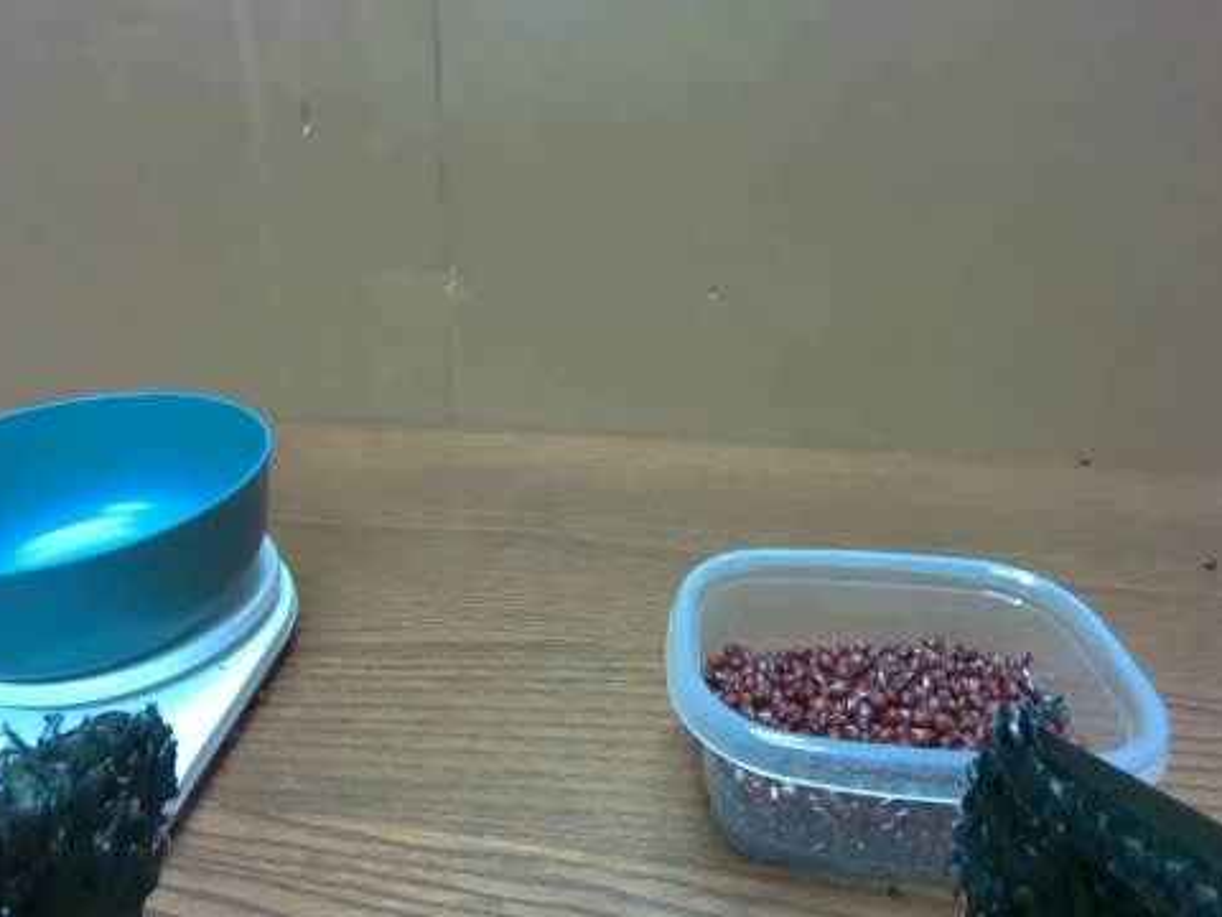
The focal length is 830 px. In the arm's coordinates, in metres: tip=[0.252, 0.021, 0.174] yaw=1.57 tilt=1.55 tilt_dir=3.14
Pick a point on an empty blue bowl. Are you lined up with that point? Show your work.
Empty blue bowl: at (47, 531)
Spot straight below the gripper: below the picture
Offset right in the picture ~ -0.263 m
Offset up in the picture ~ 0.277 m
Picture right, in the arm's axes = (cos(yaw), sin(yaw)) = (cos(1.57), sin(1.57)) = (0.001, 1.000)
Picture up, in the arm's axes = (-sin(yaw), cos(yaw)) = (-1.000, 0.001)
Move = offset right * picture right + offset up * picture up = -0.263 * (0.001, 1.000) + 0.277 * (-1.000, 0.001) = (-0.277, -0.263) m
Target = tip + move = (0.252, 0.021) + (-0.277, -0.263) = (-0.025, -0.242) m
Length of the move = sqrt((-0.277)**2 + (-0.263)**2) = 0.382 m
Lined up (within 0.02 m)? 0.382 >= 0.02, so no
